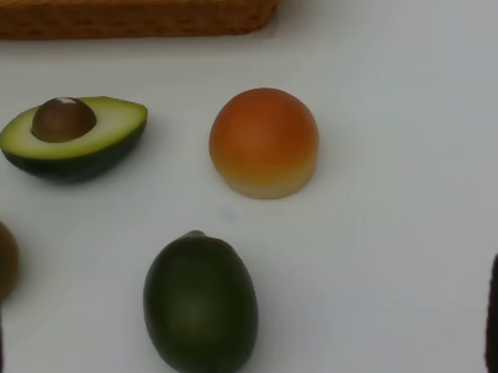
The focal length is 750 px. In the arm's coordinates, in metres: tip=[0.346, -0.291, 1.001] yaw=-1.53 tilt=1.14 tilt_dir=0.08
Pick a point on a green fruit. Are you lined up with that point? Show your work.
Green fruit: at (202, 304)
Where the gripper would land if it went straight down: below the picture
Offset right in the picture: about -0.026 m
Offset up in the picture: about 0.108 m
Picture right, in the arm's axes = (cos(yaw), sin(yaw)) = (cos(-1.53), sin(-1.53)) = (0.041, -0.999)
Picture up, in the arm's axes = (-sin(yaw), cos(yaw)) = (0.999, 0.041)
Move = offset right * picture right + offset up * picture up = -0.026 * (0.041, -0.999) + 0.108 * (0.999, 0.041) = (0.107, 0.030) m
Goal = tip + move = (0.346, -0.291) + (0.107, 0.030) = (0.453, -0.261) m
Length of the move = sqrt(0.107^2 + 0.030^2) = 0.111 m
Lined up (within 0.02 m)? 0.111 >= 0.02, so no
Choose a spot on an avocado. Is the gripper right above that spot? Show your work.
Avocado: at (75, 136)
Where the gripper would land if it went straight down: below the picture
Offset right in the picture: about -0.103 m
Offset up in the picture: about 0.231 m
Picture right, in the arm's axes = (cos(yaw), sin(yaw)) = (cos(-1.53), sin(-1.53)) = (0.041, -0.999)
Picture up, in the arm's axes = (-sin(yaw), cos(yaw)) = (0.999, 0.041)
Move = offset right * picture right + offset up * picture up = -0.103 * (0.041, -0.999) + 0.231 * (0.999, 0.041) = (0.227, 0.112) m
Goal = tip + move = (0.346, -0.291) + (0.227, 0.112) = (0.573, -0.179) m
Length of the move = sqrt(0.227^2 + 0.112^2) = 0.253 m
Lined up (within 0.02 m)? 0.253 >= 0.02, so no
